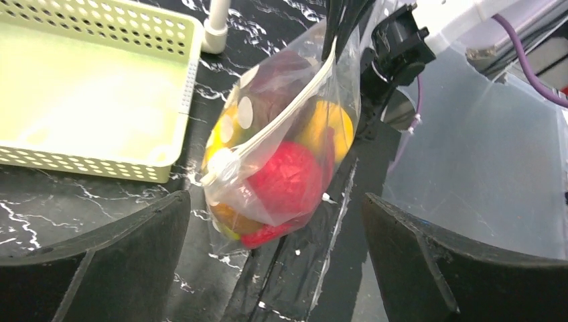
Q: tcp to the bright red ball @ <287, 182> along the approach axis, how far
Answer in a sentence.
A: The bright red ball @ <287, 182> lies ahead of the gripper tips, along the gripper axis, by 53 mm.
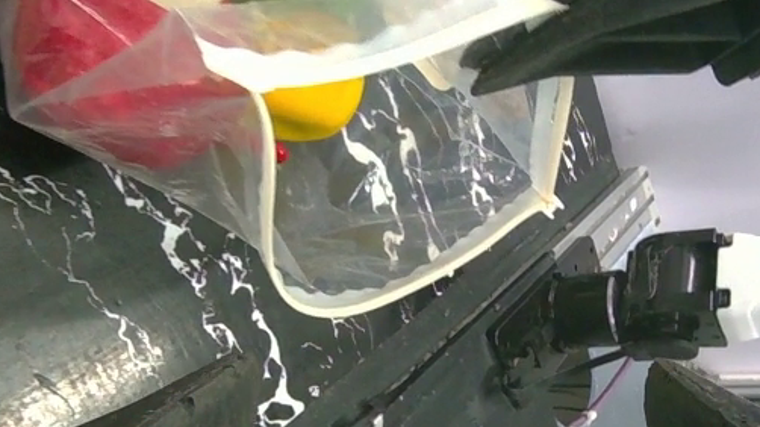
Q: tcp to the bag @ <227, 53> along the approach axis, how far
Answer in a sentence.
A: The bag @ <227, 53> lies ahead of the gripper tips, along the gripper axis, by 44 mm.
